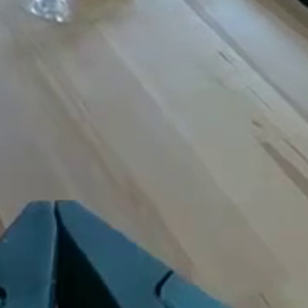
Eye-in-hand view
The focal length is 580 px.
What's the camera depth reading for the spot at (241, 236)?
350 mm.
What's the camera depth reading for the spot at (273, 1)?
533 mm.
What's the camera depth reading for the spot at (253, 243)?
349 mm.
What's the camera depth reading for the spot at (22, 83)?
404 mm.
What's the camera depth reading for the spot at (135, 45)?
458 mm.
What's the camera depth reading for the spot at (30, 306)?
65 mm.
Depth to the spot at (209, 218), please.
354 mm.
